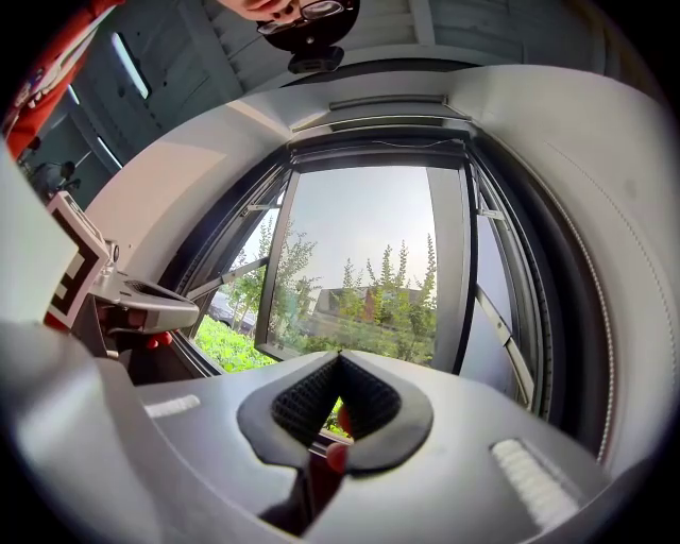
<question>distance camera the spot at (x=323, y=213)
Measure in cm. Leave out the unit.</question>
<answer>56.9</answer>
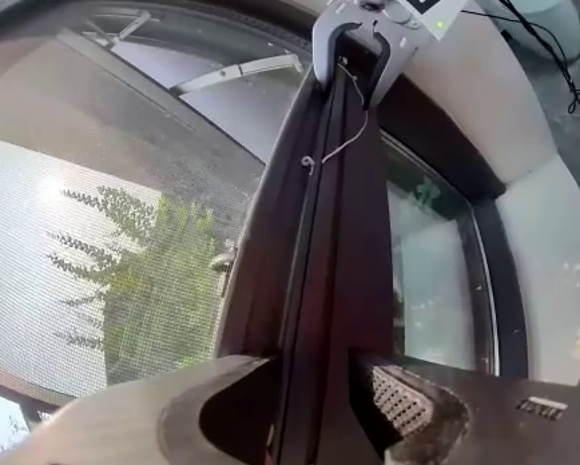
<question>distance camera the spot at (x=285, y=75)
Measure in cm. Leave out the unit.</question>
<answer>38.2</answer>
